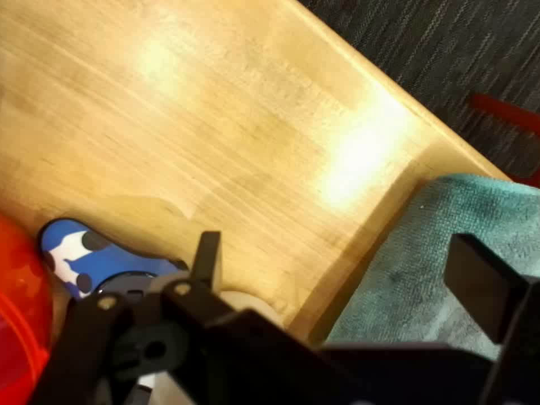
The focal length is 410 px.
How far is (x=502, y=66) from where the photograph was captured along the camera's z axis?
4.056 ft

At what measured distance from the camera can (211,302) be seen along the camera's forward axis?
0.107m

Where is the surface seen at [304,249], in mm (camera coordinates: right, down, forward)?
(23, 32, 281)

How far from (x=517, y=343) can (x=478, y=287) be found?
0.178 feet

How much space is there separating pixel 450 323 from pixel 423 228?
0.072 m

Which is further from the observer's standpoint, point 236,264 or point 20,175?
point 236,264

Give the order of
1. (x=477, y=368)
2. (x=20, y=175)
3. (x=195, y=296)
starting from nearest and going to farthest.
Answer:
(x=477, y=368)
(x=195, y=296)
(x=20, y=175)

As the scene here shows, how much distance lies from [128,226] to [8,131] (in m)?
0.086

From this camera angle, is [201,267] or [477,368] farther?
[201,267]

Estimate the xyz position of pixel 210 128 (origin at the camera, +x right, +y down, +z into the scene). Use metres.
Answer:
(-0.035, -0.043, 0.241)

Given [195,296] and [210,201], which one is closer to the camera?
[195,296]

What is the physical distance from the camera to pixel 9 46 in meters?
0.212

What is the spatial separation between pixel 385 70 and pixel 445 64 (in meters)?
0.176

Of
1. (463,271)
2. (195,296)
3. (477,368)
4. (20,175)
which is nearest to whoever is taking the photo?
(477,368)

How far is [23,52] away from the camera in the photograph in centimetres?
21.4

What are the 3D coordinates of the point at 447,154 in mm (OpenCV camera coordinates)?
(111, -30, 262)

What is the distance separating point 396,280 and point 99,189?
0.194 m

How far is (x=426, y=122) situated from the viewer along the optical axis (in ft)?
0.825

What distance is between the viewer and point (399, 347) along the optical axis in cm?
9.6

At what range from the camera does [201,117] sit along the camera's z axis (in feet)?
0.780

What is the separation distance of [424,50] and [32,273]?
4.011 feet

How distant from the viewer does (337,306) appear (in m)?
0.304

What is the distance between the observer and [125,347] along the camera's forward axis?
101 millimetres
